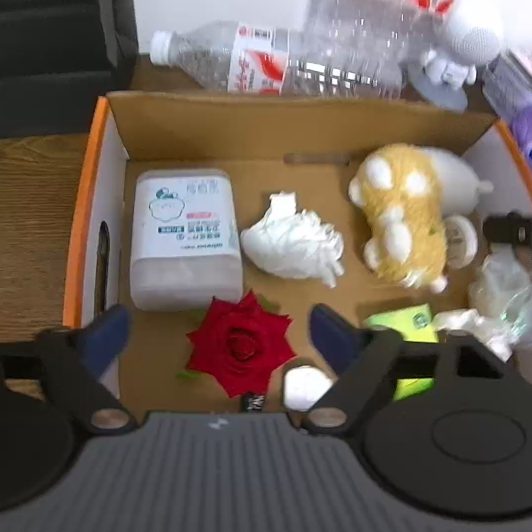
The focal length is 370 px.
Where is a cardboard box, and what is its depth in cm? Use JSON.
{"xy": [96, 162], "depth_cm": 20.4}
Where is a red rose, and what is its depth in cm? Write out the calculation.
Location: (240, 344)
Edges: (216, 382), (265, 309)
Size in the image = sqrt((265 - 216)^2 + (382 - 309)^2) = 88 px
Actual size: about 5.0 cm
Distance = focal length * actual size / size in the image = 370 * 5.0 / 88 = 21.0 cm
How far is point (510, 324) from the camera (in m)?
0.188
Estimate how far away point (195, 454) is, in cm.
5.0
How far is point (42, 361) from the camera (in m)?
0.078
